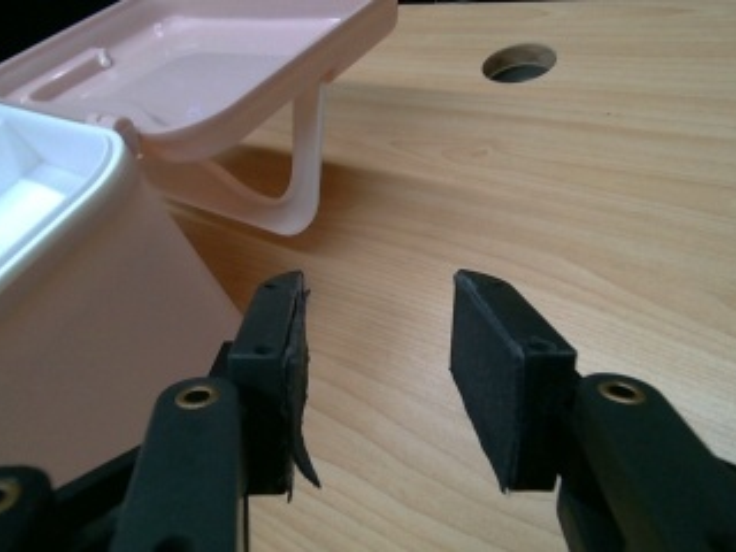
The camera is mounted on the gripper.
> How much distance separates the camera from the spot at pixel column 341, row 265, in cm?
about 28.0 cm
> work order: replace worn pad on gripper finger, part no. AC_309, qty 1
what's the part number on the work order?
AC_309
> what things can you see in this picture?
there's a pink plastic container with a white inside and its lid open, a pair of black gripper fingers, and a wooden surface with a round hole in it.
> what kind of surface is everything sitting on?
a light wood-grain tabletop
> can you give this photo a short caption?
robot gripper beside an open pink container
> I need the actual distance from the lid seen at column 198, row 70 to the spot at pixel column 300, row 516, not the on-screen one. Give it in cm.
about 24.7 cm
